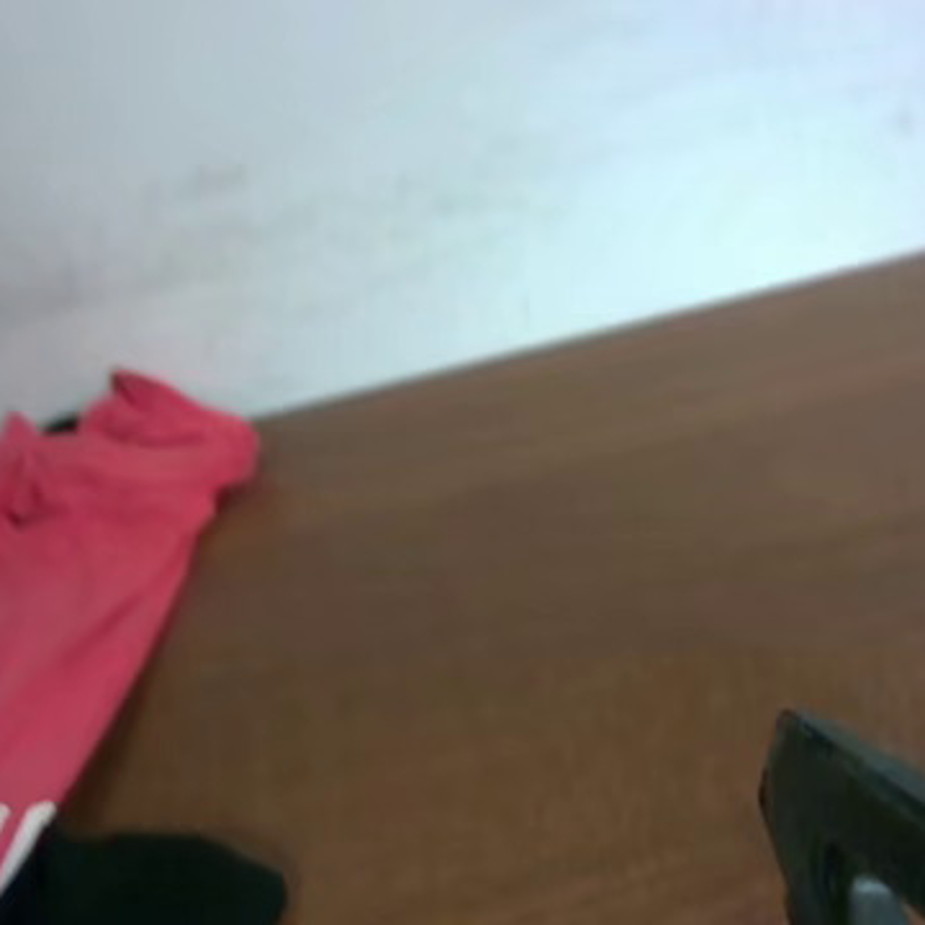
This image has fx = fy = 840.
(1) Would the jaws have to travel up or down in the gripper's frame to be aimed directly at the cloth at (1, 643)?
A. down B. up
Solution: A
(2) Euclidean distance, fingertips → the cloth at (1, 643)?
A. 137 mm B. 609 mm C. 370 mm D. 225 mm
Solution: C
